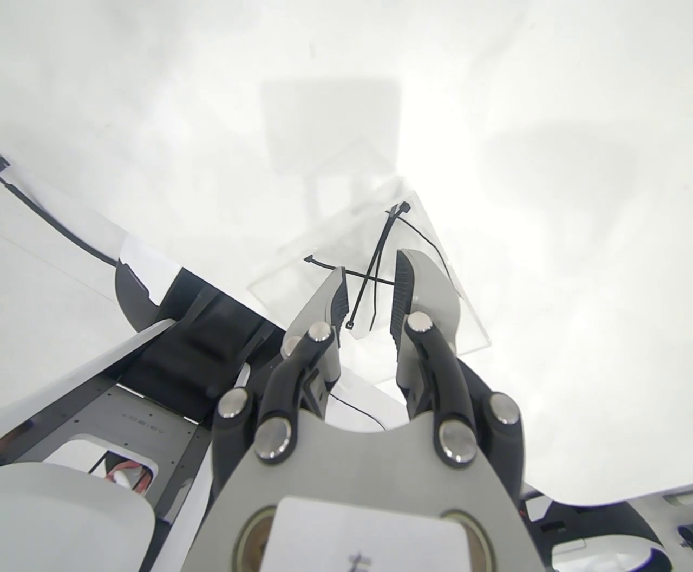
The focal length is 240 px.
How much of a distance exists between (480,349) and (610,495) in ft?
0.959

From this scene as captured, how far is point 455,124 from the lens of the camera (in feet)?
0.384

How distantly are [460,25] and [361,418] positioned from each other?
1553 mm

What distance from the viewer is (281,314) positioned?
18.1cm

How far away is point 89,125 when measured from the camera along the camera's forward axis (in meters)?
0.127

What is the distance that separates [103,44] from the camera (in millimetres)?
111

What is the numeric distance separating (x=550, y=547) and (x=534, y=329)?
207.1cm

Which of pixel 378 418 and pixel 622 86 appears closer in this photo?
pixel 622 86

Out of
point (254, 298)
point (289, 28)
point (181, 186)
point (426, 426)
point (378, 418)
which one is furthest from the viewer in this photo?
point (378, 418)

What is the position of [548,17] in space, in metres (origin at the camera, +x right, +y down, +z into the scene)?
(0.074, -0.102, 0.098)

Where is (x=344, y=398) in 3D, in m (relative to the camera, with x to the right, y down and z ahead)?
(-0.123, 0.692, 1.267)

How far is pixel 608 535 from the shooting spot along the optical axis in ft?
3.900

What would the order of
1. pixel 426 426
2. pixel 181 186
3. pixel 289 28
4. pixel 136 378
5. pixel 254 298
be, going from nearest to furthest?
pixel 426 426, pixel 289 28, pixel 181 186, pixel 254 298, pixel 136 378

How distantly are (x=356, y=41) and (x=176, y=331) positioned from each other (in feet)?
2.002

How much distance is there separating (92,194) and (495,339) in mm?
279

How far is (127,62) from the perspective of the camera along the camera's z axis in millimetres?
113

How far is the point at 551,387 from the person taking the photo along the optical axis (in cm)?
19.9

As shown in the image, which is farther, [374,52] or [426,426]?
[374,52]

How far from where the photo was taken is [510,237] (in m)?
0.142

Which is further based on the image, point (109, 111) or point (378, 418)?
point (378, 418)

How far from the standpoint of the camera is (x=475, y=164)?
125mm

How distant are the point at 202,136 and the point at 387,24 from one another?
0.341 feet

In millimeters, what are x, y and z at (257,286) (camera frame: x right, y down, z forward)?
(-77, 13, 169)
